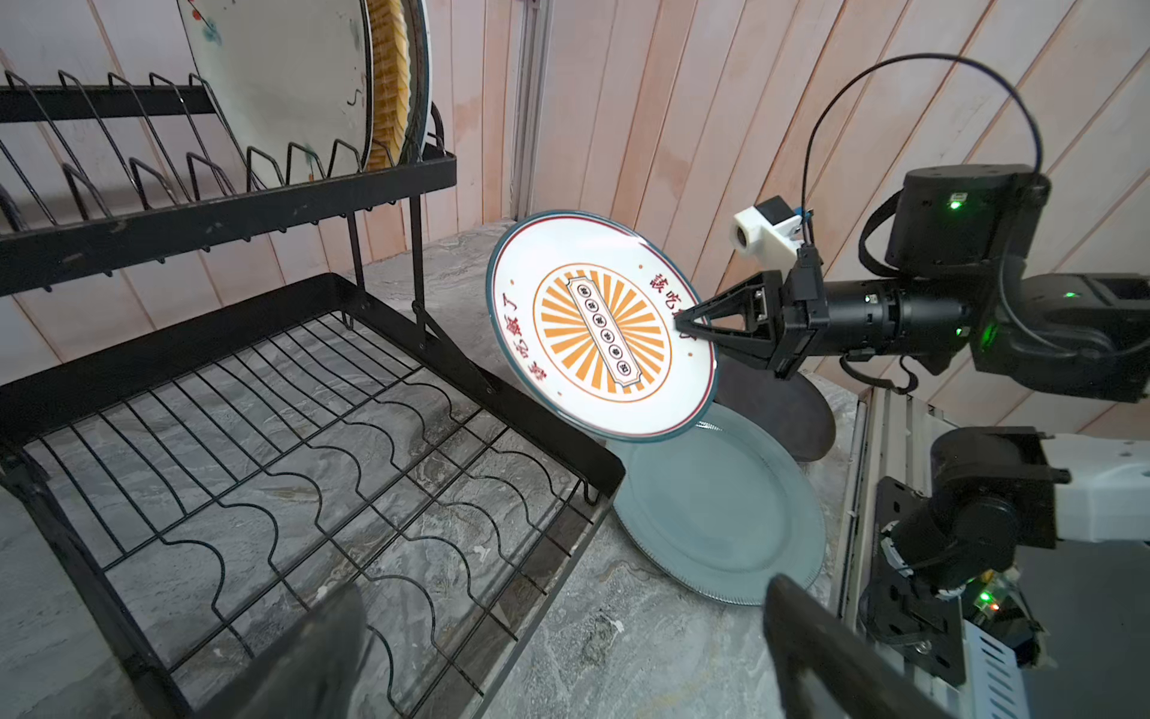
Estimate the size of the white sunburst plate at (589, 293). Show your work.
Real size ≈ 19.4 cm
Edge pixels: (507, 232), (694, 418)
Size in the image = √((694 - 507)² + (418 - 232)²) = 264 px
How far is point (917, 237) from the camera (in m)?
0.280
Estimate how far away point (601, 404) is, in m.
0.287
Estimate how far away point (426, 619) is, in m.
0.299
